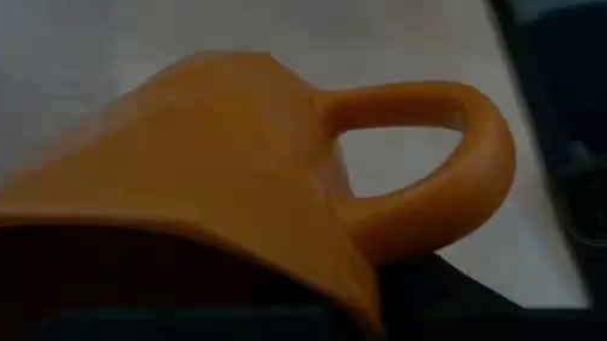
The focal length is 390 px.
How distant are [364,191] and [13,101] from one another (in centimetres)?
20.4

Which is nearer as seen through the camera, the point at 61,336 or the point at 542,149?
the point at 61,336

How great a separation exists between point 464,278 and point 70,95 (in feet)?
0.755

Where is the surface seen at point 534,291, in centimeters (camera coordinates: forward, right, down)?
(21.8, 13.2, 6.9)

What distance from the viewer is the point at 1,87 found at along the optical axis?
0.716 ft

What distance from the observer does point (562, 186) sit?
0.231m

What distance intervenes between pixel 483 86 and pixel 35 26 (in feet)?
0.901

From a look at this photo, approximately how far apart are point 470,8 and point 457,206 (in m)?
0.231

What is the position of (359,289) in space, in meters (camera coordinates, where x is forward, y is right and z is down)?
(0.064, 0.009, 0.020)

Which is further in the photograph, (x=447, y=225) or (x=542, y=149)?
(x=542, y=149)

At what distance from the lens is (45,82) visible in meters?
0.221

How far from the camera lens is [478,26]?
0.814 ft

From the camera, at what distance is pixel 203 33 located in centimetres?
23.3

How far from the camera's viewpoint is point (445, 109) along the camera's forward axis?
8.7cm

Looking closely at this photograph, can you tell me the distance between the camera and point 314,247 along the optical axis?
0.065 metres

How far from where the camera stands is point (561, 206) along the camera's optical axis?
0.750ft

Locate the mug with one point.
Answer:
[203, 167]

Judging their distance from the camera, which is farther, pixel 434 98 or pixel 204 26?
pixel 204 26
